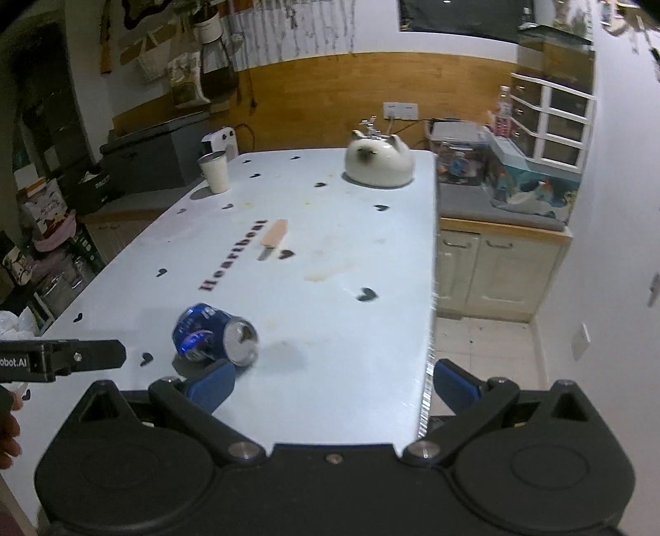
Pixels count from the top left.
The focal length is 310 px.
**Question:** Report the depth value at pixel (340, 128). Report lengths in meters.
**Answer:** around 1.425 m

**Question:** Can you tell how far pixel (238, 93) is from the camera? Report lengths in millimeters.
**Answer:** around 1392 mm

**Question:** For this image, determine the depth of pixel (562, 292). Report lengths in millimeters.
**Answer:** around 925 mm

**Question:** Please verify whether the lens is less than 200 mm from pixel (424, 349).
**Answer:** no

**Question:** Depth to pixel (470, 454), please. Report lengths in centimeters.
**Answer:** around 5.0 cm

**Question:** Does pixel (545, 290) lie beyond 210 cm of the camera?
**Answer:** no

